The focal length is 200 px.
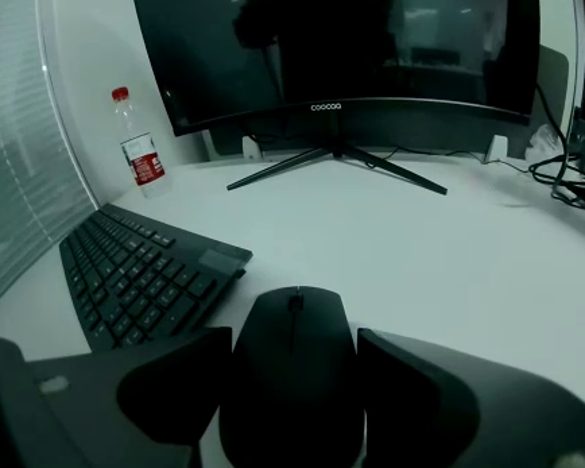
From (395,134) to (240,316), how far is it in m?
0.406

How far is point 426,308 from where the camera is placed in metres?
0.114

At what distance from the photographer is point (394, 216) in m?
0.198

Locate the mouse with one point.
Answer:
(297, 379)

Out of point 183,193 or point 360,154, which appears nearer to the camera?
point 360,154

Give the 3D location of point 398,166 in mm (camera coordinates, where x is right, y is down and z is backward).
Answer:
(150, -96, -262)

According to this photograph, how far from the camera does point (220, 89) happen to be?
0.280m

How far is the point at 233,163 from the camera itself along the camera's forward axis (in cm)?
46.4

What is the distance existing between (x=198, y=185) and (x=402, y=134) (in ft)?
1.354

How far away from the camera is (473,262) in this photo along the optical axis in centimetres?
13.2

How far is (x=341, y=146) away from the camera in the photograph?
343 millimetres

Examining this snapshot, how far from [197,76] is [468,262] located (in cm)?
43.6

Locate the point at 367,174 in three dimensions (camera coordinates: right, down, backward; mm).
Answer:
(113, -90, -291)

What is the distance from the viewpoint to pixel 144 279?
0.494ft

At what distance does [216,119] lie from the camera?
0.318 metres

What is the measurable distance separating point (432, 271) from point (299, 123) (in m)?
0.357

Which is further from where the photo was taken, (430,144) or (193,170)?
(193,170)

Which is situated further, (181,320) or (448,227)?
(448,227)
